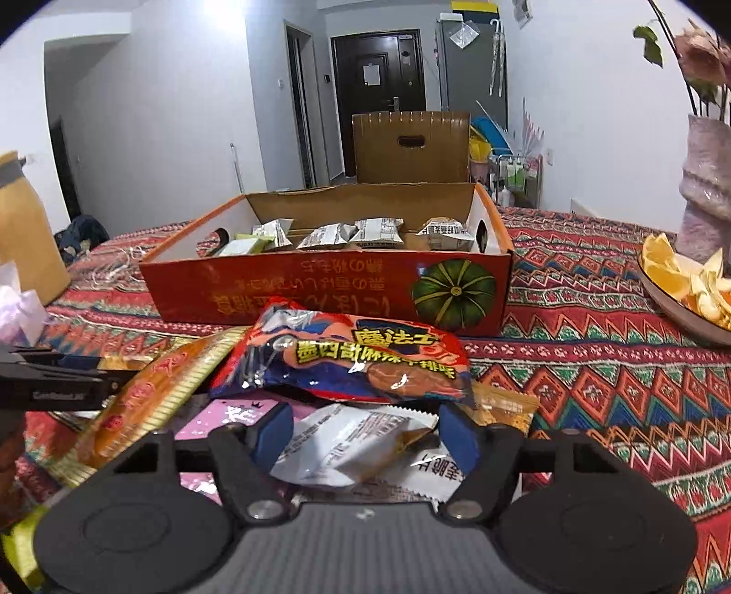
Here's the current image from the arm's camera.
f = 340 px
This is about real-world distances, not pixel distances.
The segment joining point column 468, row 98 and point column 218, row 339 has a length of 9.6 feet.
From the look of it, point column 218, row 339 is 0.8 feet from the camera.
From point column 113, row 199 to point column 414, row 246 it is 13.2 feet.
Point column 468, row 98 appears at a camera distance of 7.3 feet.
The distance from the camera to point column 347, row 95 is 12.4 feet.
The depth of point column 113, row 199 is 9.3 feet.
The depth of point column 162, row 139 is 7.8 feet.
